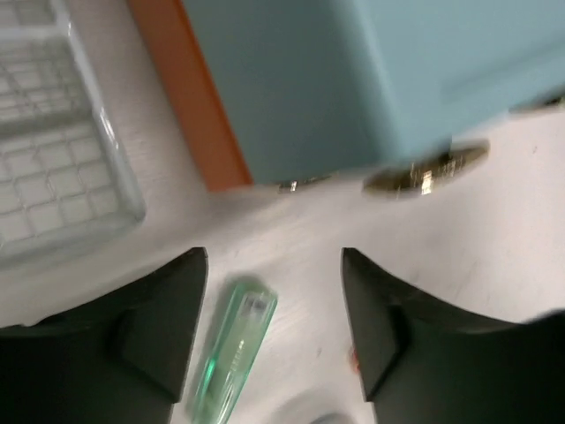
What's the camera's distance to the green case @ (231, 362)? 187 millimeters
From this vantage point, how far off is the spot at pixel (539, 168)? 314 millimeters
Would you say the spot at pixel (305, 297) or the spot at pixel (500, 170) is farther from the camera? the spot at pixel (500, 170)
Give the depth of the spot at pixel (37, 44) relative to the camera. 157 millimeters
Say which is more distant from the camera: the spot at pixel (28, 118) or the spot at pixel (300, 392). the spot at pixel (300, 392)
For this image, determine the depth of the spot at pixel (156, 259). 182 millimeters
